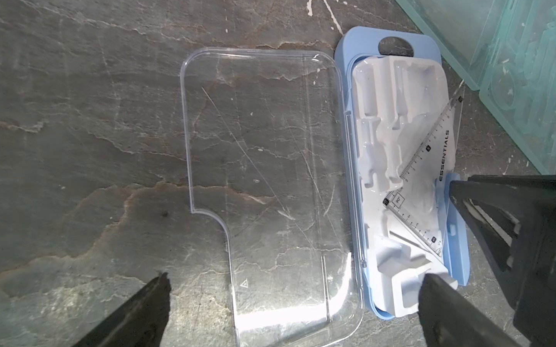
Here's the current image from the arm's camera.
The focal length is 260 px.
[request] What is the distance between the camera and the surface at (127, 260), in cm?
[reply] Maybe 14.4cm.
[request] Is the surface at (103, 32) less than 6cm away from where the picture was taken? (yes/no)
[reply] no
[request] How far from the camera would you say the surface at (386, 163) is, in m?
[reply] I'd say 0.180m.
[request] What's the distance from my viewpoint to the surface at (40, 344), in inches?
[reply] The camera is 5.3in from the surface at (40, 344).
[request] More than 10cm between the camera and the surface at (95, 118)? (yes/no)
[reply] yes
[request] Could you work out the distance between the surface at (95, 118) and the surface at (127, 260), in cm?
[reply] Around 7.1cm.
